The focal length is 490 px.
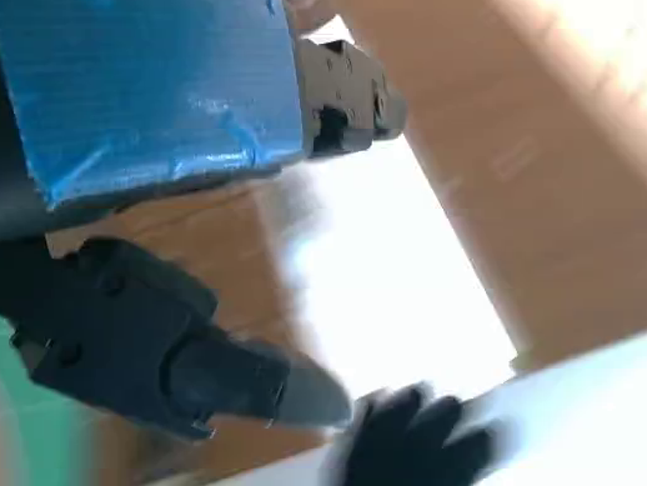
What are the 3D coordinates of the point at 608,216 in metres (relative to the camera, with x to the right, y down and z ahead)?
(1.021, -0.094, 1.766)

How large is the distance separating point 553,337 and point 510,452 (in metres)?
0.84

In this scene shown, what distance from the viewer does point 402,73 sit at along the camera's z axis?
2210 mm

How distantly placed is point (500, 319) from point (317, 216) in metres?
0.81

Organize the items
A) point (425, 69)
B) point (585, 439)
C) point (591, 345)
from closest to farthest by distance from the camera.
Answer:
point (585, 439) → point (591, 345) → point (425, 69)

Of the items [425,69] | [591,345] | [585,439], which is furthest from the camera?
[425,69]

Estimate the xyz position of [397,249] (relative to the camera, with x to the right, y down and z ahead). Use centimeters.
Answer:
(28.6, 2.5, 190.3)

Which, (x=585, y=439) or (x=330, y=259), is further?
(x=330, y=259)

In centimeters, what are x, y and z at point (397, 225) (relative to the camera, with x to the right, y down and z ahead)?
(29.2, -6.8, 194.4)

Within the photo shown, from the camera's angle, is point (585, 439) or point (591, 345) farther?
point (591, 345)

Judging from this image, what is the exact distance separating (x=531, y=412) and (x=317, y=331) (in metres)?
0.98

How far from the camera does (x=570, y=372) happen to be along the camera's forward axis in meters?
0.96

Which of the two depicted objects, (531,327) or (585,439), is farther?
(531,327)

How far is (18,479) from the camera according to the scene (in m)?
0.42

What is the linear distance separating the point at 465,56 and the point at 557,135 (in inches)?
21.74

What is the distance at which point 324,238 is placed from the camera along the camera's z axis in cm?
198.5

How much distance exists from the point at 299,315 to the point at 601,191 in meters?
1.21

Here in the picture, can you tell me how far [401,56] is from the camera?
88.76 inches

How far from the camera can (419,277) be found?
1836 mm

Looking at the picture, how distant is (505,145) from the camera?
1.97 metres

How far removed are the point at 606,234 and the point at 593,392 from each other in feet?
3.27

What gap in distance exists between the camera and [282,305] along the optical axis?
1.88 meters

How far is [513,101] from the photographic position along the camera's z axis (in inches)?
80.46
